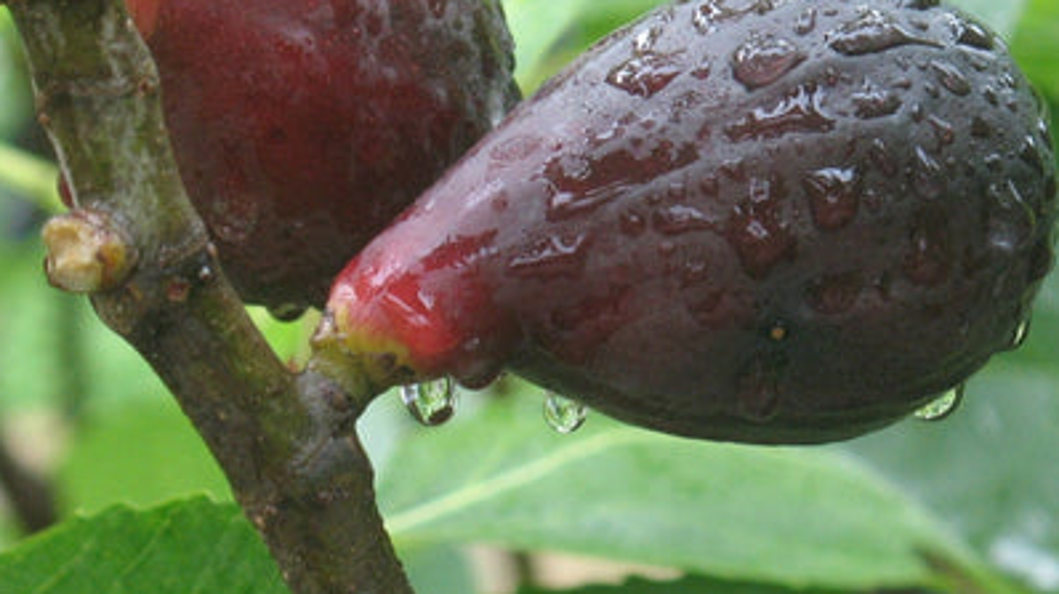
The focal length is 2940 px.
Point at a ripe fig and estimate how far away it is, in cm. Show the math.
Position in the image: (733, 217)
Opposite edges: (323, 323), (1047, 142)
Apparent size = √((1047 - 323)² + (323 - 142)²) = 746 px
True size ≈ 5.7 cm
Depth = focal length · true size / apparent size = 2940 · 5.7 / 746 = 22.5 cm
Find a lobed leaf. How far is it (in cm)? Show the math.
Position in the image: (663, 502)
Opposite edges: (381, 470), (972, 555)
Apparent size = √((972 - 381)² + (555 - 470)²) = 597 px
True size ≈ 6.4 cm
Depth = focal length · true size / apparent size = 2940 · 6.4 / 597 = 31.5 cm
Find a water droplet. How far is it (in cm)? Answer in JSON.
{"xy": [874, 35], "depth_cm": 22.7}
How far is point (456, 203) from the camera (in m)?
0.228
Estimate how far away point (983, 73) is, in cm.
22.8
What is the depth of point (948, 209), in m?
0.224
